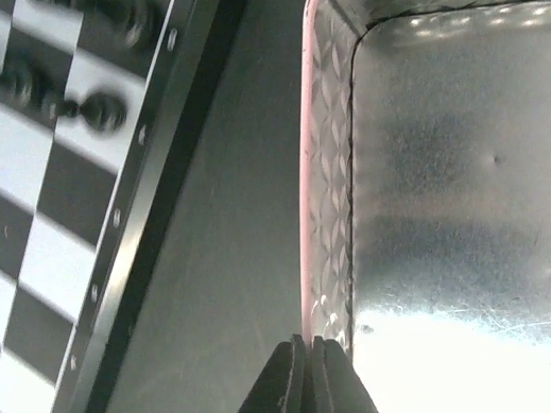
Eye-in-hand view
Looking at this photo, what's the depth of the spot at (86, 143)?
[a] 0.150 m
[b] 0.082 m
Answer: a
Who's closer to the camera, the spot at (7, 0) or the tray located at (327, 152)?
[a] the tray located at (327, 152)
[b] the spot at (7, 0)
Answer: a
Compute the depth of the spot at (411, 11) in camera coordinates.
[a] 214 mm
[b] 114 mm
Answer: b
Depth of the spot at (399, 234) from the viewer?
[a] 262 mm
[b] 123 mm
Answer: b
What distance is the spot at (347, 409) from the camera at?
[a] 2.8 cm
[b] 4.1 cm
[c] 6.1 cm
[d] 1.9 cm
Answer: c
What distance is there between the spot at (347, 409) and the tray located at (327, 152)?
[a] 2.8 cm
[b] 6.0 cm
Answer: b
